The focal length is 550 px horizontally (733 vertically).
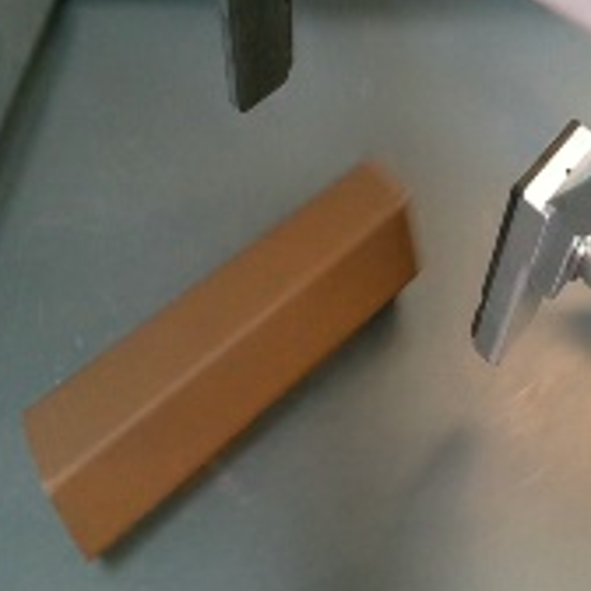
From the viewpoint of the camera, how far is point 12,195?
196 millimetres

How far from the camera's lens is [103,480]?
12.0cm

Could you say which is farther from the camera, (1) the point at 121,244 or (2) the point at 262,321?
(1) the point at 121,244

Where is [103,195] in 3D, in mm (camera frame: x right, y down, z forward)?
(-66, -26, 194)

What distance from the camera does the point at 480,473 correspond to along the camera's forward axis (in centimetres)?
14.1

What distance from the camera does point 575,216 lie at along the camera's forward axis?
3.93 inches

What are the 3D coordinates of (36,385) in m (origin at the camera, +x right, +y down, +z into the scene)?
(-0.073, 0.019, 0.160)

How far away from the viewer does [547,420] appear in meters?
0.146

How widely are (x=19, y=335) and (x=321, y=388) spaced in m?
0.091

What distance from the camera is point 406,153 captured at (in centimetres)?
19.7

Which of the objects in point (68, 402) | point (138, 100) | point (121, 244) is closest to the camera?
point (68, 402)

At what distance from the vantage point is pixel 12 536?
0.141 metres

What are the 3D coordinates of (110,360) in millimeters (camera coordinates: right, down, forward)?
(-42, 11, 128)

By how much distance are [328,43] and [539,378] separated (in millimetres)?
135

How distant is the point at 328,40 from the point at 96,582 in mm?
175

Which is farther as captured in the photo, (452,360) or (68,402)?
(452,360)

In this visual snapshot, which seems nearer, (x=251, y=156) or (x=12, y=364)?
(x=12, y=364)

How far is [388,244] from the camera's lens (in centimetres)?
14.5

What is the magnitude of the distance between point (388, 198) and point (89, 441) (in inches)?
3.35

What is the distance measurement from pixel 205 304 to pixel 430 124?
0.368 feet

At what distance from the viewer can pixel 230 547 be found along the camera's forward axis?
13.6 cm

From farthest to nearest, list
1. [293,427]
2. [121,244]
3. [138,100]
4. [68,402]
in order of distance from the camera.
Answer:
[138,100]
[121,244]
[293,427]
[68,402]

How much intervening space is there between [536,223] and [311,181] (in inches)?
3.96
